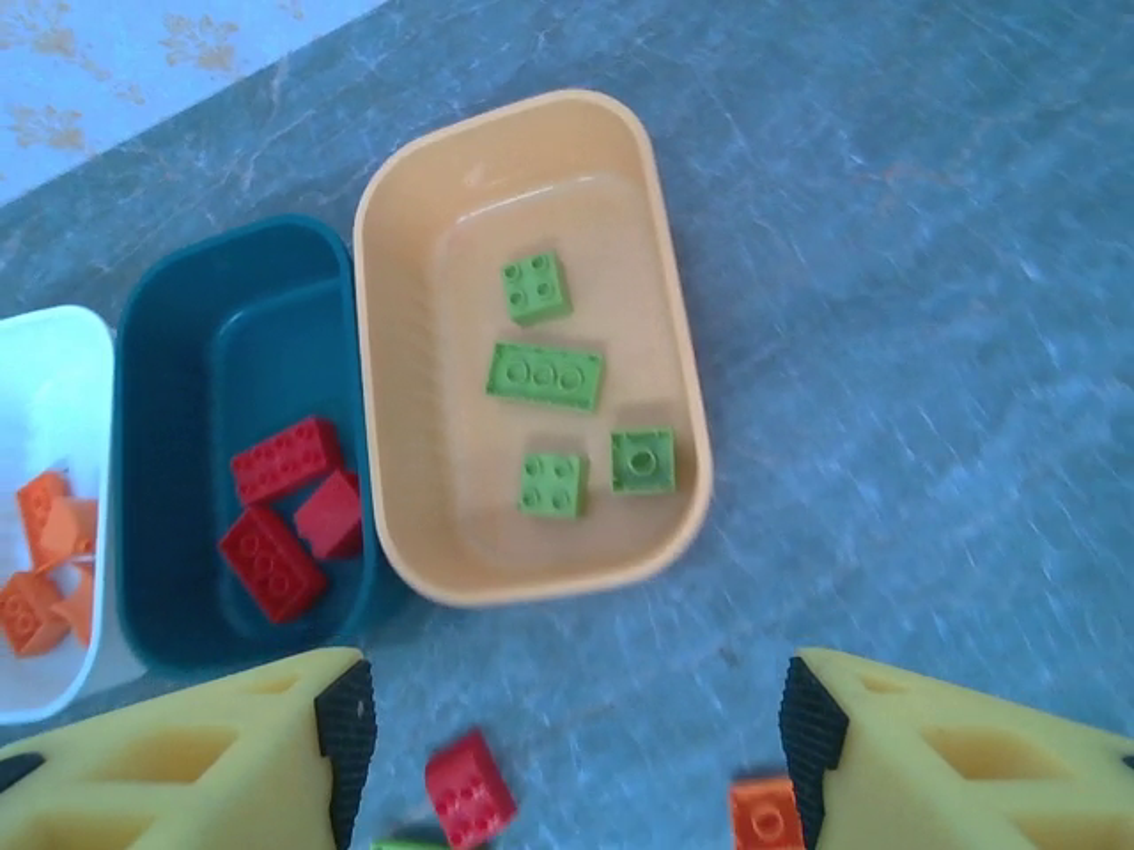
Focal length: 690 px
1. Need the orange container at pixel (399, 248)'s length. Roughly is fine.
Physically, the orange container at pixel (399, 248) is about 0.24 m in length.
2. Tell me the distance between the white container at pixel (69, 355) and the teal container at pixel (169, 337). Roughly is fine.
Between the white container at pixel (69, 355) and the teal container at pixel (169, 337), the distance is 0.11 m.
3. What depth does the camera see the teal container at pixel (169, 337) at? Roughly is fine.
From where the picture was taken, the teal container at pixel (169, 337) is about 0.43 m away.
